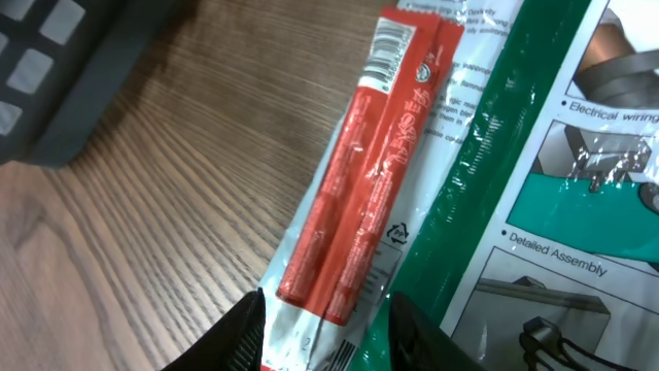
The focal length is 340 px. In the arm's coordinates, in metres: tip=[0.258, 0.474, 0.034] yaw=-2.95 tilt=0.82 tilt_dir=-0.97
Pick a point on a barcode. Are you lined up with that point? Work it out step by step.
Barcode: pixel (392, 37)
Spot straight below the gripper: (351, 304)
Error right in the picture ≈ 0.022 m
Error up in the picture ≈ 0.099 m
Picture right, in the arm's axes = (cos(yaw), sin(yaw)) = (cos(-2.95), sin(-2.95)) = (-0.982, -0.190)
Picture up, in the arm's axes = (-sin(yaw), cos(yaw)) = (0.190, -0.982)
Move = error right · picture right + error up · picture up = 0.022 · (-0.982, -0.190) + 0.099 · (0.190, -0.982) = (-0.003, -0.101) m
Target = tip + move = (0.258, 0.474) + (-0.003, -0.101) = (0.255, 0.373) m
Length of the move = √((-0.003)² + (-0.101)²) = 0.101 m
Lined up (within 0.02 m)? 0.101 ≥ 0.02, so no
